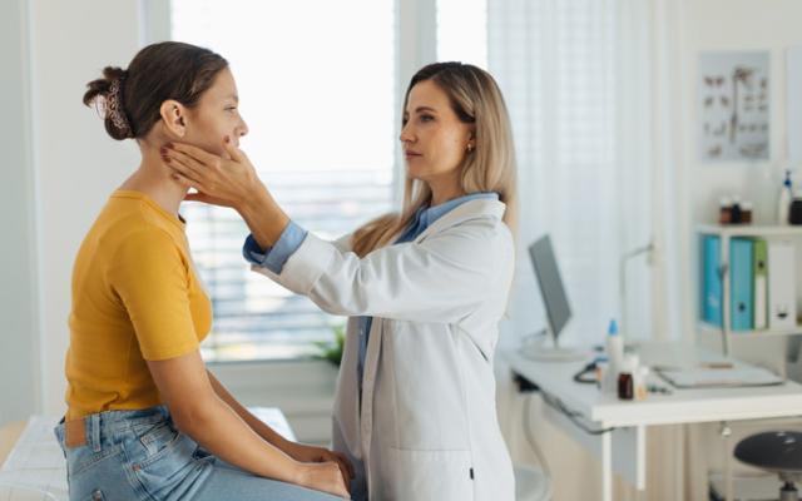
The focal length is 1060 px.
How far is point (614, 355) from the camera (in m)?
3.039
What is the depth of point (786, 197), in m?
3.795
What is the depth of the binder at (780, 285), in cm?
371.1
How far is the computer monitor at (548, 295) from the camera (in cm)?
336.9
